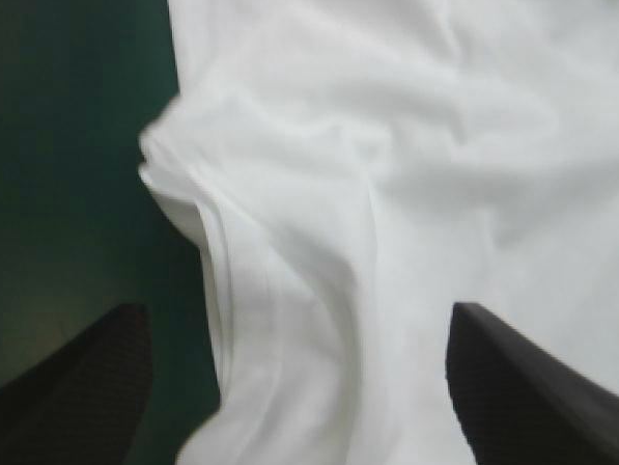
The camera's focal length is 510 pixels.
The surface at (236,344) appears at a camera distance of 230 mm.
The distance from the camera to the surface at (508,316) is 258 mm.
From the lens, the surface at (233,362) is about 232 mm away.
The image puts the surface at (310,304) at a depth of 233 mm.
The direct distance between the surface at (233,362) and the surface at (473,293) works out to 120 mm.
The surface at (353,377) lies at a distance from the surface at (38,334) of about 147 mm.
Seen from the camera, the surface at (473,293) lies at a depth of 256 mm.
